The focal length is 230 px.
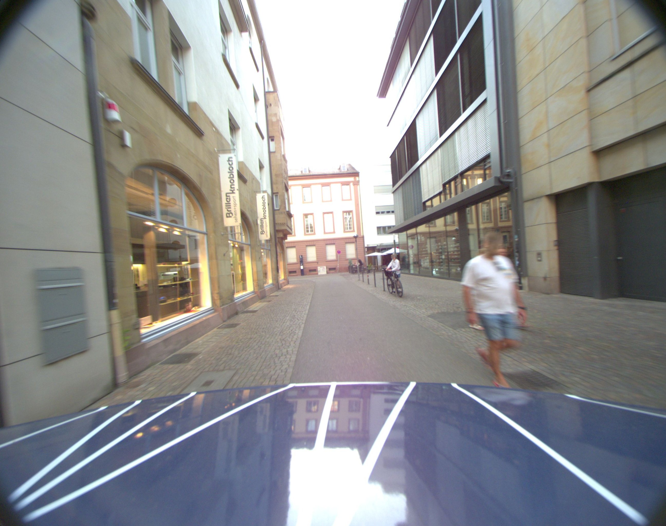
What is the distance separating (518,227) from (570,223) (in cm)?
130

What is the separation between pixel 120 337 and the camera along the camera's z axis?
3.36 m

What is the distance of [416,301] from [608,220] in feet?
18.0

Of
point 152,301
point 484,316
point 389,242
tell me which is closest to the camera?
point 484,316

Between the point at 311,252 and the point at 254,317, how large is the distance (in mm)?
25017

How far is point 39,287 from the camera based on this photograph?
7.67 feet

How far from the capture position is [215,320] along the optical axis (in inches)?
247

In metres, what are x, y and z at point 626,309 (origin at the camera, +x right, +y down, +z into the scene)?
(7.07, 1.06, 5.66)

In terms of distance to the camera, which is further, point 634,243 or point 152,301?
point 634,243

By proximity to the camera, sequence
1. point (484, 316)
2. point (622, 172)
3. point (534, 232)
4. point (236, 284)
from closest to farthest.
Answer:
1. point (484, 316)
2. point (622, 172)
3. point (534, 232)
4. point (236, 284)

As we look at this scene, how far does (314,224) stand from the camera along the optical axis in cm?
3216

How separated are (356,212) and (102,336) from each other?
102 feet

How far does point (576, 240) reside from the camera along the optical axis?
6.73m

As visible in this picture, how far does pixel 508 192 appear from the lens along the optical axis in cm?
859

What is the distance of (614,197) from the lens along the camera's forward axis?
6046mm

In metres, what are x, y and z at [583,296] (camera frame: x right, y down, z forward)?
(7.13, 0.87, 6.70)

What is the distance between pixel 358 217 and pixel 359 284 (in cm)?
1767

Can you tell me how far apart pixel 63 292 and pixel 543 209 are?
35.3 feet

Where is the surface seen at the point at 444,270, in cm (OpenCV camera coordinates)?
(658, 30, 1402)

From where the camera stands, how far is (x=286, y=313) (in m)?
7.93

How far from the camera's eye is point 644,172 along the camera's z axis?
5178 mm

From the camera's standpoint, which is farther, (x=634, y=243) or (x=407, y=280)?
(x=407, y=280)

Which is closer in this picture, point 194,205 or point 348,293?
point 194,205
